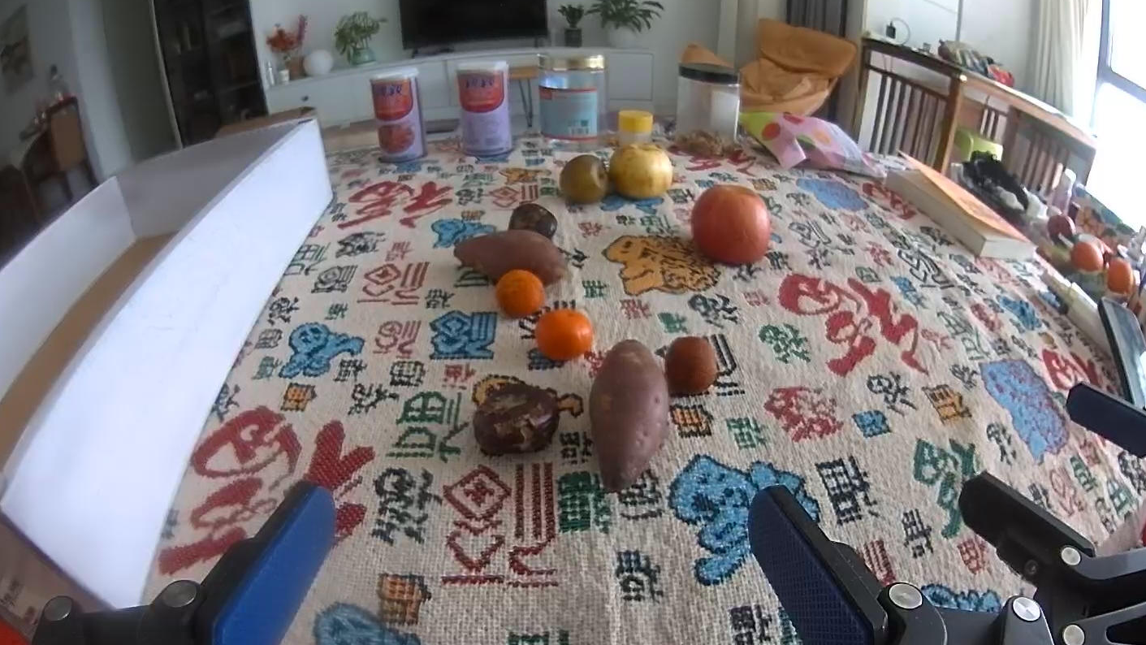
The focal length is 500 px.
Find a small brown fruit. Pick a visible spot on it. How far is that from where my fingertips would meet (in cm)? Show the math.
Where the fingertips would meet: at (537, 475), depth: about 13.1 cm
Small brown fruit: at (689, 364), depth: about 25.2 cm
Ahead = object depth - fingertip depth = 25.2 - 13.1 = 12.1 cm
Right of the fingertips: about 7.9 cm
Down from the fingertips: about -2.4 cm
Distance = sqrt(ahead^2 + right^2 + down^2) = sqrt(12.1^2 + 7.9^2 + (-2.4)^2) = 14.6 cm
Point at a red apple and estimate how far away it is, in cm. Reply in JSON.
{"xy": [730, 224], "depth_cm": 34.6}
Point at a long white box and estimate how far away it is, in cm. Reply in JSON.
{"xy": [140, 327], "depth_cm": 19.8}
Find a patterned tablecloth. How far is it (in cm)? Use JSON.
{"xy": [830, 327], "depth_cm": 30.8}
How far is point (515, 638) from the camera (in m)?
0.17
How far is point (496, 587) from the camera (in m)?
0.19
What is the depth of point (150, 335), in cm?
20.8
